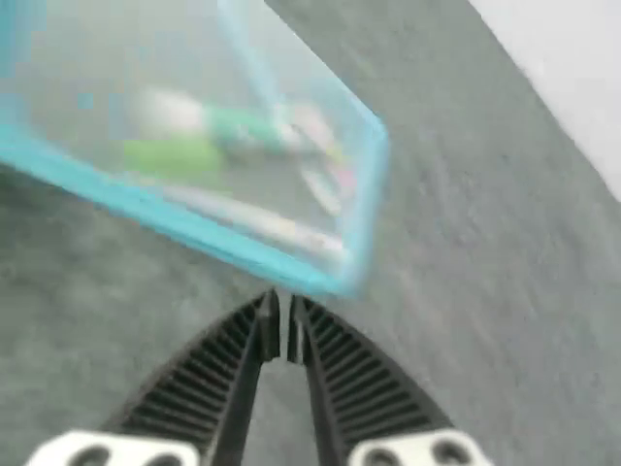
[request] Judging from the image, how far is the spot at <272, 443> from the spot at <522, 262>? Use centimetres. A rough figure will do. Just the number.
[reply] 24
[request] Estimate the distance between the camera and the spot at <476, 24>. Use centimetres. A rough figure will do. Just the number.
[reply] 41
[request] how far away is the spot at <272, 443> from the camera in this shot
Use centimetres. A rough figure will do. Just the number.
[reply] 24
[request] Does the spot at <549, 329> fall at a range of less than 80 centimeters from the camera?
[reply] Yes.
